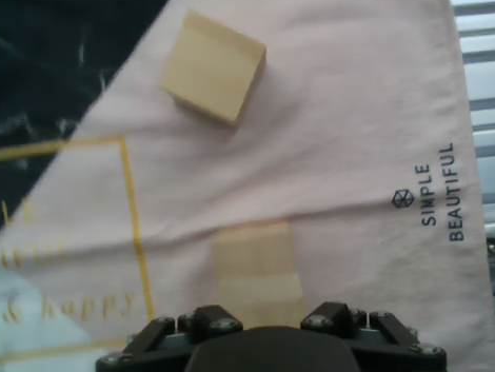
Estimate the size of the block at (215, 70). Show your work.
Physical size ≈ 6.3 cm
Edges: (172, 51), (253, 88)
Size in pixels = sqrt((253 - 172)^2 + (88 - 51)^2) = 89 px
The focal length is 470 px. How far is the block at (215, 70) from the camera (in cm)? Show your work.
Depth = focal length * physical size / size in pixels = 470 * 6.3 / 89 = 33.3 cm
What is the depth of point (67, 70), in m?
0.395
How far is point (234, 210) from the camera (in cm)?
40.3
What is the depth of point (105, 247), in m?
0.402
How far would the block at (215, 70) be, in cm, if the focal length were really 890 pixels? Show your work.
Depth = focal length * physical size / size in pixels = 890 * 6.3 / 89 = 63.0 cm
